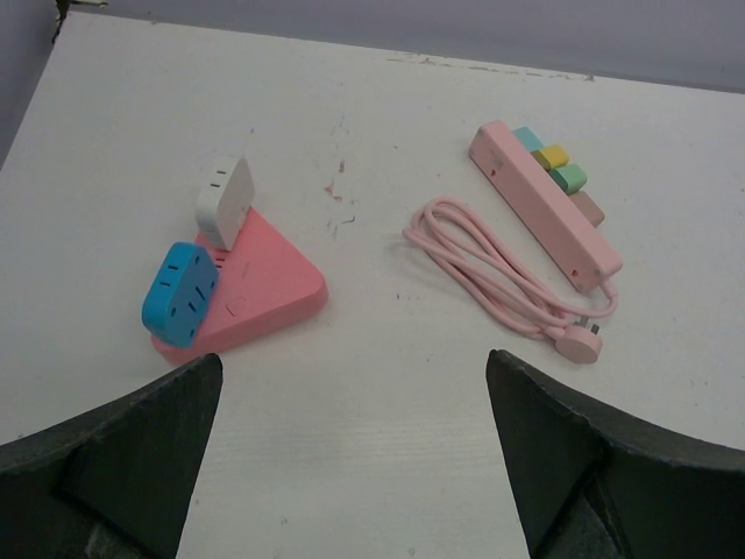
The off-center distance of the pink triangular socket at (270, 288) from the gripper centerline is three inches to the left.
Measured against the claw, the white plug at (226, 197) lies left.
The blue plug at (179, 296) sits seven inches from the gripper's fingertips.
